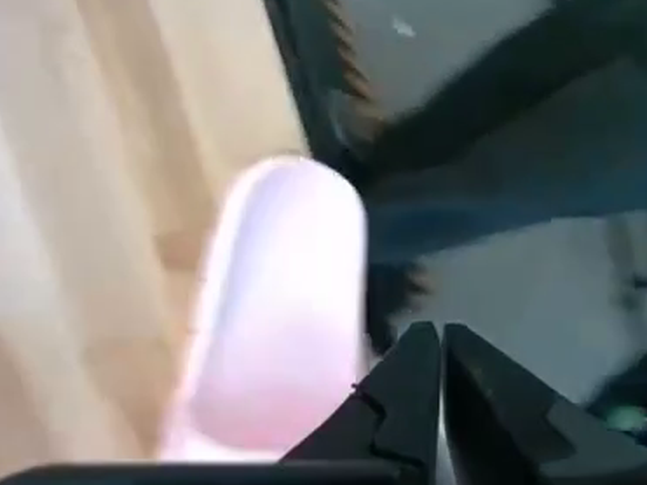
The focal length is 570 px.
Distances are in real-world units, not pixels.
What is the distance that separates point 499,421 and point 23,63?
30.6cm

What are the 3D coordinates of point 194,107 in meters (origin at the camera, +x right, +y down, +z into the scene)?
(-0.075, -0.080, 0.345)

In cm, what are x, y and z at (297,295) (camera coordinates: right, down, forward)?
(-1.4, 3.1, 33.6)

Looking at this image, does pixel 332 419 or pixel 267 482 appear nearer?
pixel 267 482

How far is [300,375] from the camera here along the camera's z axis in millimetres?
328

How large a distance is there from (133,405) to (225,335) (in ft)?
0.186

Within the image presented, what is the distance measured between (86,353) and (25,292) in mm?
40

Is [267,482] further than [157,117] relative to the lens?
No

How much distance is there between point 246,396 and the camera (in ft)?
1.012

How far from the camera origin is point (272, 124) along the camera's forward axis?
0.374 meters

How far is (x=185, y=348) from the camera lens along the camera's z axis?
1.047 feet

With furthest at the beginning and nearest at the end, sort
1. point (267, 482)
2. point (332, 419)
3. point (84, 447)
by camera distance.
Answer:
point (84, 447) → point (332, 419) → point (267, 482)

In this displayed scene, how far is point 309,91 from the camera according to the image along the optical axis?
392 millimetres

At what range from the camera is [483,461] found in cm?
7.2

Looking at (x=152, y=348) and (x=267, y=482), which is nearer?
(x=267, y=482)

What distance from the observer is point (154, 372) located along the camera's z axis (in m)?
0.307

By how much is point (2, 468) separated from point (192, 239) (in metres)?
0.139

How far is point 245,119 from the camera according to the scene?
36.4 cm

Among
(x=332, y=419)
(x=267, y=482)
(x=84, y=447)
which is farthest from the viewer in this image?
(x=84, y=447)

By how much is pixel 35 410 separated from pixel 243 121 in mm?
196

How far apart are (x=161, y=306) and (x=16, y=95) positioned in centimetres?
12.5

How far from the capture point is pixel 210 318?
30.5cm

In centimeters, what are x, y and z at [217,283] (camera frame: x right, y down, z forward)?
(-5.6, 2.2, 31.0)
